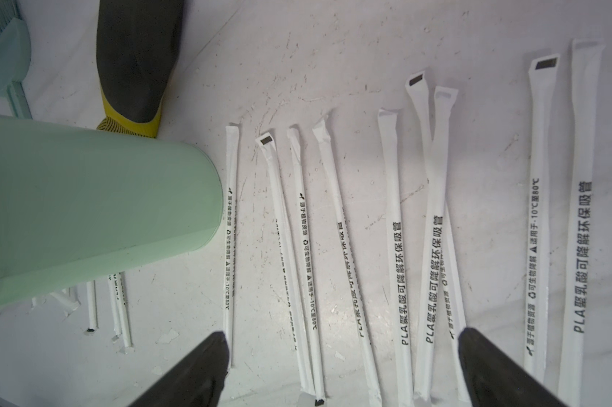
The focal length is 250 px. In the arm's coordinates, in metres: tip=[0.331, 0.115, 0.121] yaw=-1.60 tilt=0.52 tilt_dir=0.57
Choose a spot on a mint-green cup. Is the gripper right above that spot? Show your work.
Mint-green cup: pixel (109, 202)
Going straight down, the gripper lands at: (383, 266)
Gap right in the picture ≈ -0.156 m
Gap up in the picture ≈ 0.048 m
Picture right, in the arm's axes = (cos(yaw), sin(yaw)) = (cos(-1.60), sin(-1.60)) = (-0.029, -1.000)
Picture up, in the arm's axes = (-sin(yaw), cos(yaw)) = (1.000, -0.029)
Move = gap right × picture right + gap up × picture up = -0.156 × (-0.029, -1.000) + 0.048 × (1.000, -0.029) = (0.053, 0.155) m
Target = tip + move = (0.331, 0.115) + (0.053, 0.155) = (0.384, 0.270) m
Distance to move = √(0.053² + 0.155²) = 0.164 m
Lined up (within 0.02 m)? 0.164 ≥ 0.02, so no
